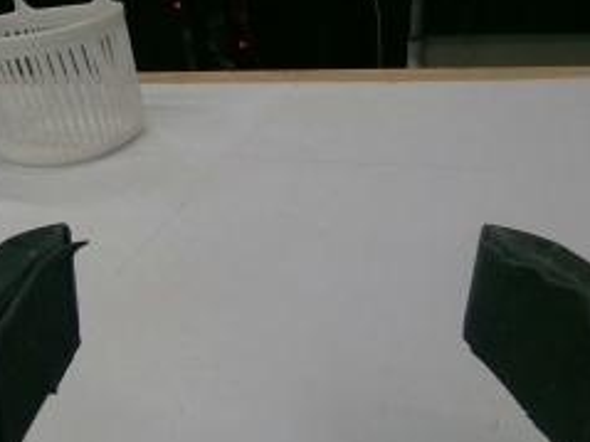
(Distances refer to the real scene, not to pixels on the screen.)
The vector from pixel x=314, y=290 to pixel x=420, y=440 has a length of 8 centimeters.
Measured from the camera, pixel x=314, y=290 is 24 centimeters away.
Pixel x=460, y=425 and pixel x=267, y=112 are 30 centimeters apart.
Seen from the camera, pixel x=460, y=425 lies at a depth of 18 centimeters.
In this image, the depth of pixel x=267, y=112 is roughly 43 centimeters.
From where the picture was taken, pixel x=149, y=277 is about 25 centimeters away.
Pixel x=507, y=6 appears at a camera distance of 155 centimeters.
